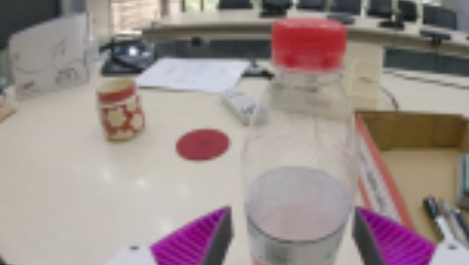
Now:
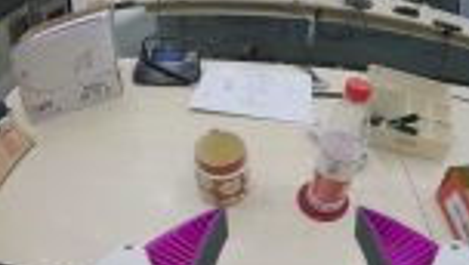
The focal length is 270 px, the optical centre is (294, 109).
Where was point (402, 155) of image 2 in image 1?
[318, 118]
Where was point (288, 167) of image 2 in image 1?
[186, 121]
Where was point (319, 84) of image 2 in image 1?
[255, 69]
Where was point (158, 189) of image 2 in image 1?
[79, 132]
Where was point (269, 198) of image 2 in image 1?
[155, 140]
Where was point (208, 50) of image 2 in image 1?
hidden
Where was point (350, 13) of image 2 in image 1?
hidden
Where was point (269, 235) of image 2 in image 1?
[137, 165]
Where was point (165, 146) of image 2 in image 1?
hidden
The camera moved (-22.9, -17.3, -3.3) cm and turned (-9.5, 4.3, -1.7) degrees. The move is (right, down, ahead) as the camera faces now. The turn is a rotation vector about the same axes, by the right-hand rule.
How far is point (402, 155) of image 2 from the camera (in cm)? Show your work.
Same point in image 1: (318, 118)
Lens distortion: too large to triangulate
Estimated depth ≈ 55.8 cm
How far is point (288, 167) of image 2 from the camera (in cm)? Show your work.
Same point in image 1: (186, 121)
Lens distortion: too large to triangulate
Estimated depth ≈ 49.9 cm
